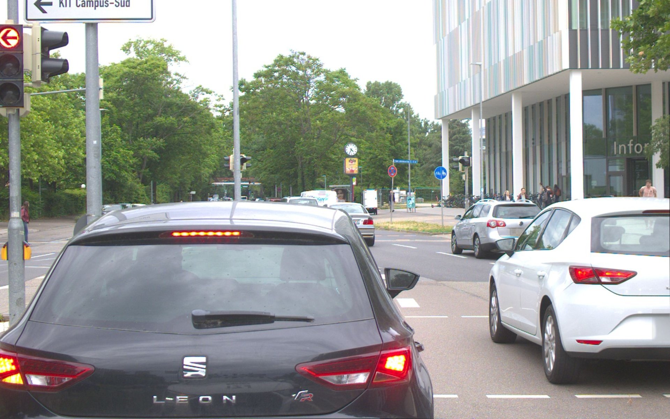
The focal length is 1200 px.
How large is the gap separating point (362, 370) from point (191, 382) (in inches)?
23.8

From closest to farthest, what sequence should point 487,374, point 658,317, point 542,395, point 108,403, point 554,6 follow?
1. point 108,403
2. point 658,317
3. point 542,395
4. point 487,374
5. point 554,6

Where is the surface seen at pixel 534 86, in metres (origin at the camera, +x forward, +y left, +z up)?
(77.82, -13.13, 7.69)

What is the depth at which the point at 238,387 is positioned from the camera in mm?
4103

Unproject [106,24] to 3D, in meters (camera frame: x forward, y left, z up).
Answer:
(16.04, 3.04, 2.41)

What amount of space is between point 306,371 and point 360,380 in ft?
0.64

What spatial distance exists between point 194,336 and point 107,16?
40.9 feet

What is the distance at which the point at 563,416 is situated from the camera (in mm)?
8184

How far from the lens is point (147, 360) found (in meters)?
4.07

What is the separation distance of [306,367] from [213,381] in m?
0.32

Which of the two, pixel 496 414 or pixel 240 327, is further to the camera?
pixel 496 414

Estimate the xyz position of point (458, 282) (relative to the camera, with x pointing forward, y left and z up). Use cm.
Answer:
(2111, -222, -135)

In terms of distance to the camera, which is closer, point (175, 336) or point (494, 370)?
point (175, 336)

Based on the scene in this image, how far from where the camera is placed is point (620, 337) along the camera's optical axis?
811 cm

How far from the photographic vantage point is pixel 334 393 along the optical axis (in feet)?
13.7

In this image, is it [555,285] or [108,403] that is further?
[555,285]

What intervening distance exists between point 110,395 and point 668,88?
7348cm

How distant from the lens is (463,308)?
1614 centimetres

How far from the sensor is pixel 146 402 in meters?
4.03

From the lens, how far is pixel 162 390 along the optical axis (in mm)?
4034

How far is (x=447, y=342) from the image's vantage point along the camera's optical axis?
40.2 feet

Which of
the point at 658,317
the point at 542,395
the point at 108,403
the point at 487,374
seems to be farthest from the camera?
the point at 487,374

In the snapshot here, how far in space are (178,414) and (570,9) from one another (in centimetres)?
6510
